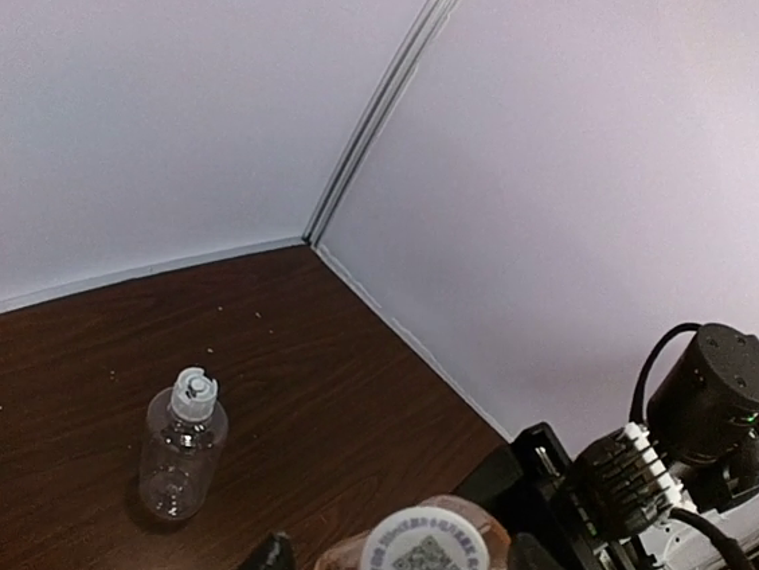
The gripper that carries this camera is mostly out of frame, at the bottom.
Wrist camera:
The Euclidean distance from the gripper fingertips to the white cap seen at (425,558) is 0.8 centimeters.
